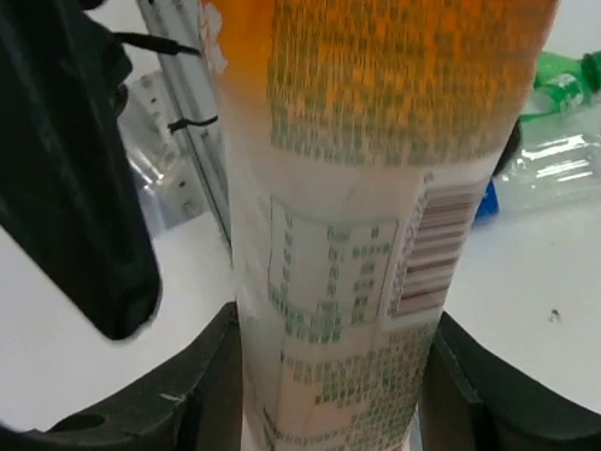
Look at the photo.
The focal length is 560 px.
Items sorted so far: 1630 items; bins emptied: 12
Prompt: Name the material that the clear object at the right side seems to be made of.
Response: Transparent plastic

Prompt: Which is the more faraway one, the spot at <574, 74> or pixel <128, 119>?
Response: pixel <128, 119>

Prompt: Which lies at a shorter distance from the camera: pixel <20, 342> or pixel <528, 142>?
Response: pixel <528, 142>

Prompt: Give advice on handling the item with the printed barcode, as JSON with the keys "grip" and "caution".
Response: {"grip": "hold it gently around the sides", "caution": "avoid squeezing hard, as it may dent or crumple"}

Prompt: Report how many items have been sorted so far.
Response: So far, 1630 items have been sorted.

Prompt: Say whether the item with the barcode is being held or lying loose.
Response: It is being held between the black gripper fingers.

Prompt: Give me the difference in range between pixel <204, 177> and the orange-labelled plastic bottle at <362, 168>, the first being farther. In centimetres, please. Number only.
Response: 44.3

